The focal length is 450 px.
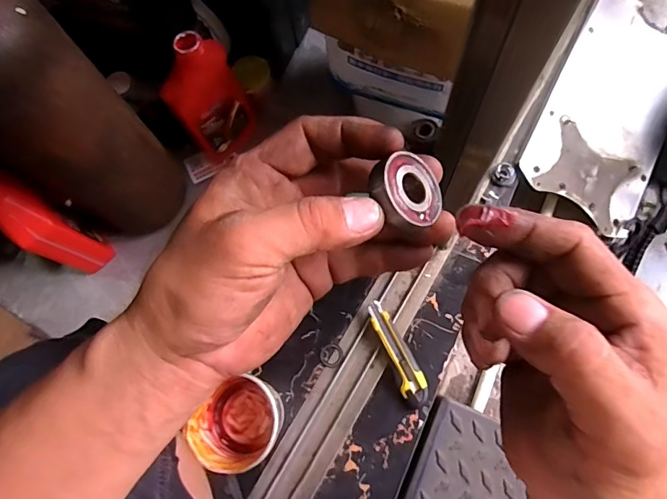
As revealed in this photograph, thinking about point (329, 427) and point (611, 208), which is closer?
point (329, 427)

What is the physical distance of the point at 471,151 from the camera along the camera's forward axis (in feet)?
1.333

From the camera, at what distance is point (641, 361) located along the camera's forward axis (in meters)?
0.183

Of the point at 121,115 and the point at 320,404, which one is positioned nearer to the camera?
the point at 121,115

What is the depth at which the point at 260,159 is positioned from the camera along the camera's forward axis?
0.227m

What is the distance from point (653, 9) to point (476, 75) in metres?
0.847

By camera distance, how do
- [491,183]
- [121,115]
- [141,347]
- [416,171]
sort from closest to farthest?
[141,347] → [416,171] → [121,115] → [491,183]

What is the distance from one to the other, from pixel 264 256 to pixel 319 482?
553mm

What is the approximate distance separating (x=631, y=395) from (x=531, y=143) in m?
0.666

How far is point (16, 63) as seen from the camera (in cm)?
40.5

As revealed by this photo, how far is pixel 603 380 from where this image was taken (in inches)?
6.22

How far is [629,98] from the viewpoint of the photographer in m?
0.804

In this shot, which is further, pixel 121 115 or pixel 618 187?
pixel 618 187

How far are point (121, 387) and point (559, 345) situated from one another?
19.1 centimetres

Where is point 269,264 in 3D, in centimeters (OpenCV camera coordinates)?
(-2.7, 0.6, 19.3)

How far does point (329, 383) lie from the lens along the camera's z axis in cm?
67.2

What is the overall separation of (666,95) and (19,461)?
40.97 inches

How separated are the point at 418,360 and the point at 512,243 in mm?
502

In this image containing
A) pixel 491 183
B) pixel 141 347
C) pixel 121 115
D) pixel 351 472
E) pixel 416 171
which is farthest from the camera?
pixel 491 183

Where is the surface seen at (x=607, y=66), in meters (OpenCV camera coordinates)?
(0.486, -0.325, 0.802)

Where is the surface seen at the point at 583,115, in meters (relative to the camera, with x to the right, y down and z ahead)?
(0.425, -0.227, 0.767)

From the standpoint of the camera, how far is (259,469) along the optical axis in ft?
2.151

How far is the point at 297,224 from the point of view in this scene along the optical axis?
19.3 cm
